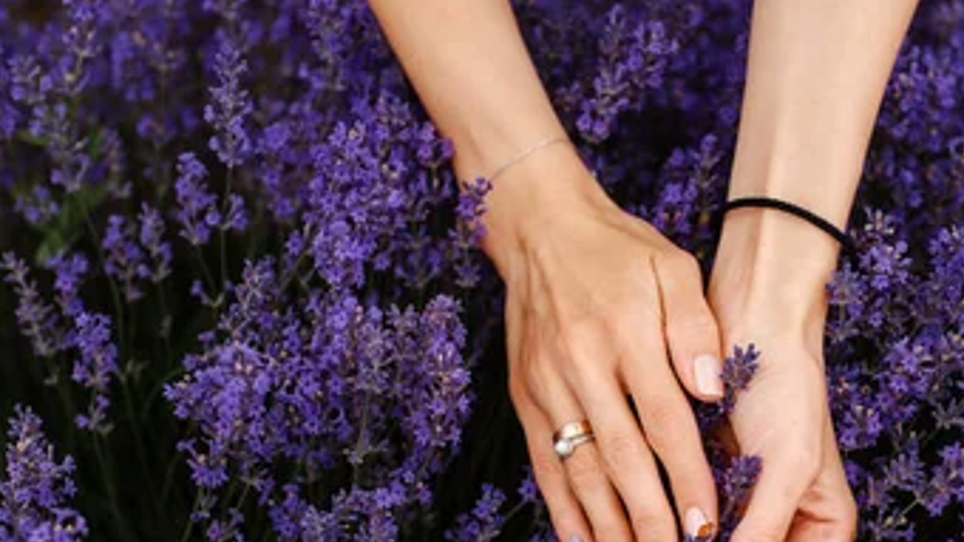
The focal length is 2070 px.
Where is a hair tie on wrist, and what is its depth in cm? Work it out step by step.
Position in the image: (795, 214)
Edge pixels: (730, 200), (852, 239)
Apparent span = √((852 − 730)² + (239 − 200)²) = 128 px
True span ≈ 5.7 cm
Depth = focal length × true span ÷ apparent span = 2070 × 5.7 ÷ 128 = 92.2 cm
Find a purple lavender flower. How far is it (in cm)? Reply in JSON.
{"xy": [9, 540], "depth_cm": 76.6}
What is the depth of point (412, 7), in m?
0.949
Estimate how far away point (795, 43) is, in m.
0.942
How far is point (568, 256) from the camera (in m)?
0.907
